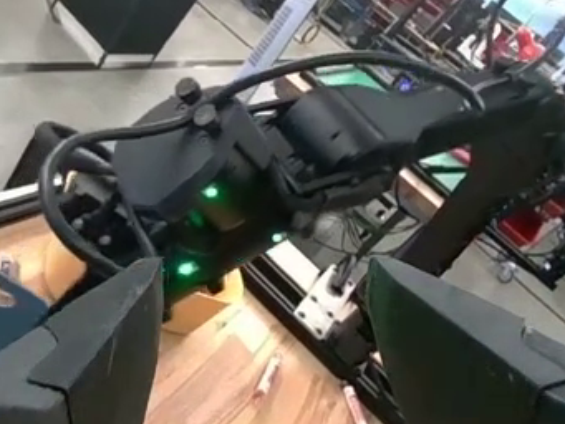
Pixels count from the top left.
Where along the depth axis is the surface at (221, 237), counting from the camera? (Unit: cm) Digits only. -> 33
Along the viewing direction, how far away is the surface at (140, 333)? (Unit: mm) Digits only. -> 83
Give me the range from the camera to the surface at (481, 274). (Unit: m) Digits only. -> 4.27
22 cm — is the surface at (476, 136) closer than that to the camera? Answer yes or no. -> no
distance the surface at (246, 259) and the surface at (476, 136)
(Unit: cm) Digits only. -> 20
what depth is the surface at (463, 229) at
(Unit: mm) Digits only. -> 562
